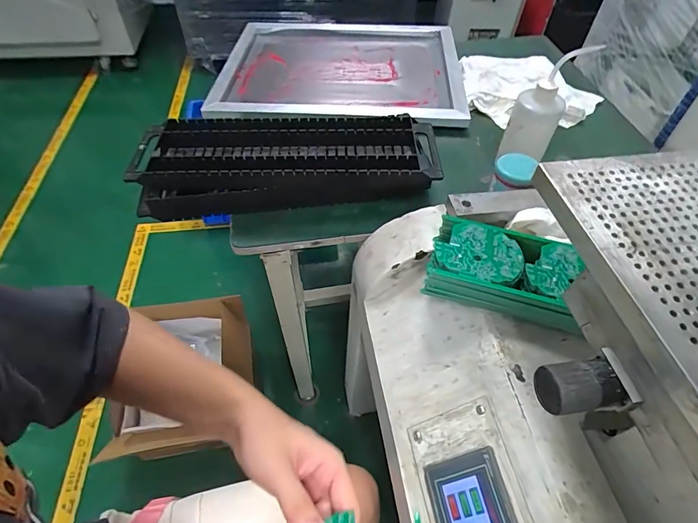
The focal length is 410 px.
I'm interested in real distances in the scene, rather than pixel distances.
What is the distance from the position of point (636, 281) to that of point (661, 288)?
0.63 inches

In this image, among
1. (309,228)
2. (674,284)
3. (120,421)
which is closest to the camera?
(674,284)

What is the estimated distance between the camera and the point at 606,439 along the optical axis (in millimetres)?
378

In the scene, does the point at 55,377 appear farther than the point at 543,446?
No

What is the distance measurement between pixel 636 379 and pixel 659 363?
0.027 meters

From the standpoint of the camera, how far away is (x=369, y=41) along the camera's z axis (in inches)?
42.88

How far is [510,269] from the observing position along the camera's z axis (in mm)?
472

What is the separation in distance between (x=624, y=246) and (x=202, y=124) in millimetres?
628

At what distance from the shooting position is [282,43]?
1104 millimetres

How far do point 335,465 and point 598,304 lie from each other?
0.780ft

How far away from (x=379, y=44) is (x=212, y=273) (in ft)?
3.153

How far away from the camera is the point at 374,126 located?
0.662 m

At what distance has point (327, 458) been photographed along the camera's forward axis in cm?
32.8

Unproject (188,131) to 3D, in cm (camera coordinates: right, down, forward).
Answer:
(-26.0, -21.1, 66.7)

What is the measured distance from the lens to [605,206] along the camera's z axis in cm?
33.6

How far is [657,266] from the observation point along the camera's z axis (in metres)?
0.297

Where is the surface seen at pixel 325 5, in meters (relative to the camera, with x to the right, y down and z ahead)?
(-0.131, -1.431, 2.297)

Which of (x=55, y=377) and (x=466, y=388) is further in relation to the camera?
(x=466, y=388)

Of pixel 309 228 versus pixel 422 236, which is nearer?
pixel 422 236

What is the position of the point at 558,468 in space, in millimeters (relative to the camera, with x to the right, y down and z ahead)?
(197, 195, 387)

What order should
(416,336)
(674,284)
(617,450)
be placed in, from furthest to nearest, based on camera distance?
(416,336) > (617,450) > (674,284)

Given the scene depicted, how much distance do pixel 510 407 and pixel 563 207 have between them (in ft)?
0.716

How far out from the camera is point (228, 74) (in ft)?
3.297
